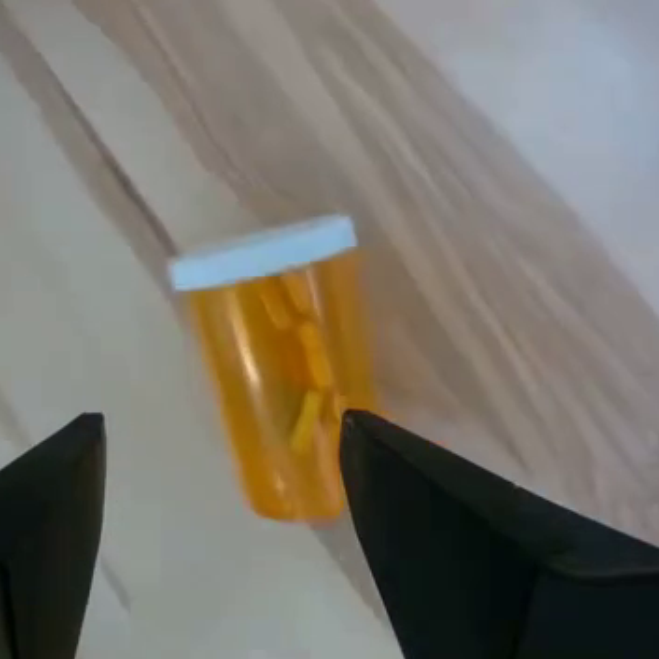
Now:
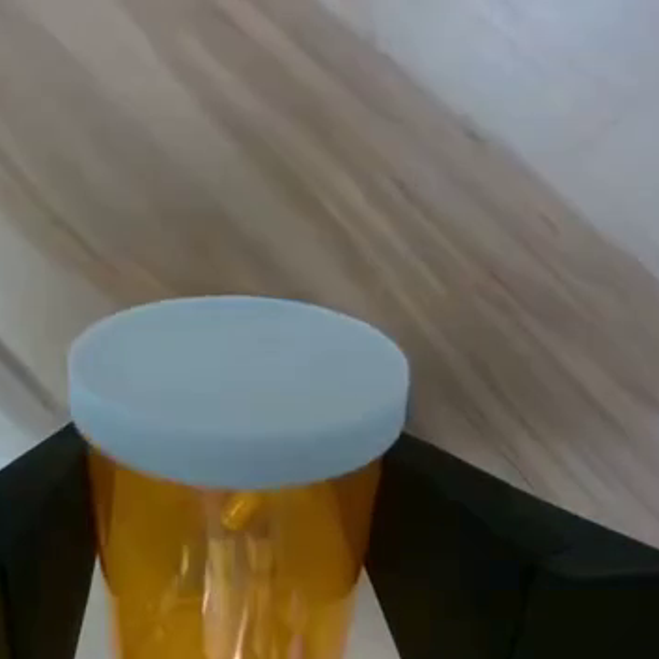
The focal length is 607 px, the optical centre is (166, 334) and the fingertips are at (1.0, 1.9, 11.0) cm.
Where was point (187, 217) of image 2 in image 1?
[306, 160]
